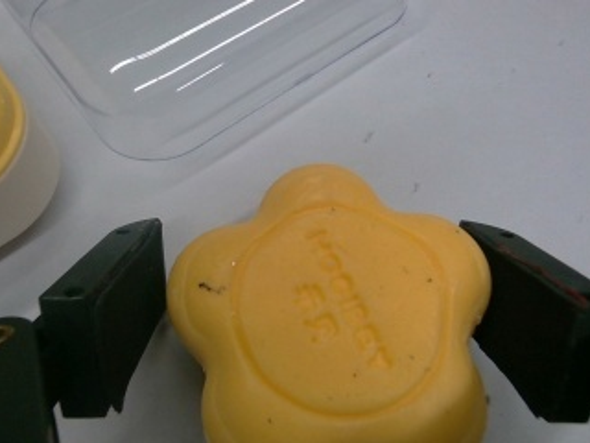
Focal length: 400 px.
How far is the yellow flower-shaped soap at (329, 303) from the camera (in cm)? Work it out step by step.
Actual span: about 5.3 cm
Edge pixels: (168, 303), (485, 303)
Span in the image = 485 - 168 = 317 px
Distance = focal length * actual span / span in the image = 400 * 5.3 / 317 = 6.7 cm
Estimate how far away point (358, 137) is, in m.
0.13
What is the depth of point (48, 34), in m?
0.15
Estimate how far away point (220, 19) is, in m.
0.15
